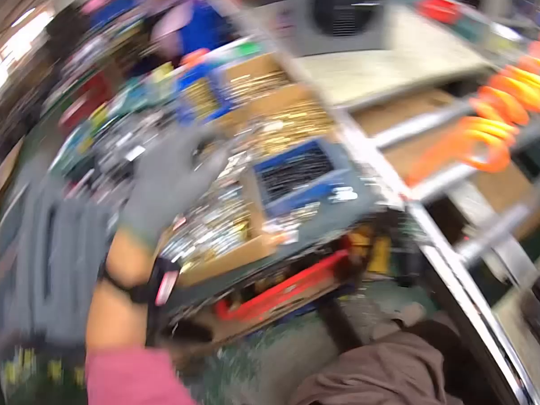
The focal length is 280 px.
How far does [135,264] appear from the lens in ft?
0.81

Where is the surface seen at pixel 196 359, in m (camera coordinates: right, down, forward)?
(-0.363, 0.671, 1.047)

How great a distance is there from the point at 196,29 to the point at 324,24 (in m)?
0.63

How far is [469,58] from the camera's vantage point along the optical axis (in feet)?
2.12

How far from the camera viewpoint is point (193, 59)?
726 mm

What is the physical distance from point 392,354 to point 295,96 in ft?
1.81

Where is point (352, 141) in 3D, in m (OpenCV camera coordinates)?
(0.164, -0.127, 0.532)

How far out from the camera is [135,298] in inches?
10.22

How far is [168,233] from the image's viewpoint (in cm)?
46.4

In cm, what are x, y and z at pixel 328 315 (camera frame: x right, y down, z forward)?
(23.0, 47.1, 106.1)

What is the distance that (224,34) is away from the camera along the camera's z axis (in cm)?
88.6

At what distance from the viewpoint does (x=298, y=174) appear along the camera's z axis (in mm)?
453

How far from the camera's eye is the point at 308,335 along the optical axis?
102.3cm

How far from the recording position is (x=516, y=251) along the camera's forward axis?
19.72 inches

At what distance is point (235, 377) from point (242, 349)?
0.440 feet
